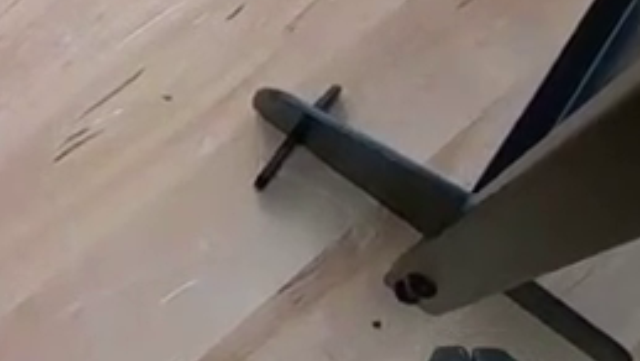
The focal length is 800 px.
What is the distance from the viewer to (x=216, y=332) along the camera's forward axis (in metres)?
0.232

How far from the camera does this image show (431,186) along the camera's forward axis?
234mm

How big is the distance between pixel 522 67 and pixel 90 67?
5.32 inches

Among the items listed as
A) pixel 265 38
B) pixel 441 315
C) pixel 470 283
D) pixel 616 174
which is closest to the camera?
pixel 616 174

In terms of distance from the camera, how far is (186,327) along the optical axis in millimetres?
231

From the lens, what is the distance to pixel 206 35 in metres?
0.255

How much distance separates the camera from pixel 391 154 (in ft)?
0.780

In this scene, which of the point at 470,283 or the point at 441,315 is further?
the point at 441,315

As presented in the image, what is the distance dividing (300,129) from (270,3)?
0.043 metres

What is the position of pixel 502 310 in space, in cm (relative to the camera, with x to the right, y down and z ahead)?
(5.7, 4.0, 24.1)

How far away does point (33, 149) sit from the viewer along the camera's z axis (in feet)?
0.788

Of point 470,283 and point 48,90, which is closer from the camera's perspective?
point 470,283

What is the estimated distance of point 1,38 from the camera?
0.248m

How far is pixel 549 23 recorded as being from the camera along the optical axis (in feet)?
0.881

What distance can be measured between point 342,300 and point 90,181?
80 millimetres

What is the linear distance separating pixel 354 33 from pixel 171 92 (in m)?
0.060

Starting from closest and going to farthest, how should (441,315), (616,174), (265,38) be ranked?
(616,174), (441,315), (265,38)

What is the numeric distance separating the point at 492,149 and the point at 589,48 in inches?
1.75

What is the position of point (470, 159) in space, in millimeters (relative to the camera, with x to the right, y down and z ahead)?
(48, -6, 253)

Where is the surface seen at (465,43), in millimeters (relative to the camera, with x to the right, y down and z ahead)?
(48, -45, 263)

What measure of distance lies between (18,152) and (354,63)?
103 mm

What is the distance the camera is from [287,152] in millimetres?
246

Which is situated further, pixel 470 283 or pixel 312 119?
pixel 312 119
